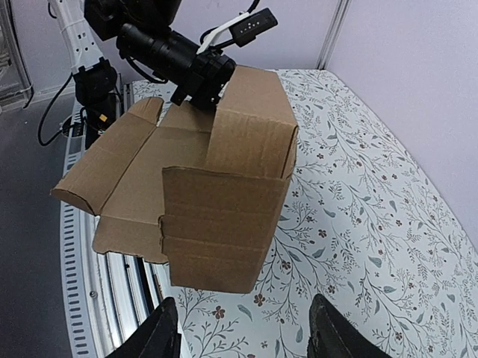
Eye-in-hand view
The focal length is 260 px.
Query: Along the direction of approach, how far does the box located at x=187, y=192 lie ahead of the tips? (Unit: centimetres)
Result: approx. 2.8 cm
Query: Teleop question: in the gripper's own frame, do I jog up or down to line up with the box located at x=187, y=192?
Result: up
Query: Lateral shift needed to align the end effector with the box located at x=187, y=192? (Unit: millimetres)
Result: left: 23 mm
